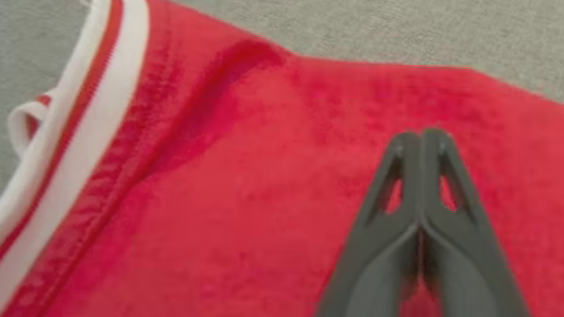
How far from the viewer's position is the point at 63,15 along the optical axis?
0.874 ft

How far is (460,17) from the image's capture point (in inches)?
8.81

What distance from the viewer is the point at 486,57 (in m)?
0.20

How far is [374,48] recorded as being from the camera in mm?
215

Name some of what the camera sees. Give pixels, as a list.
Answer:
- red cloth (233, 234)

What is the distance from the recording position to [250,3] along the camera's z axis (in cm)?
25.1
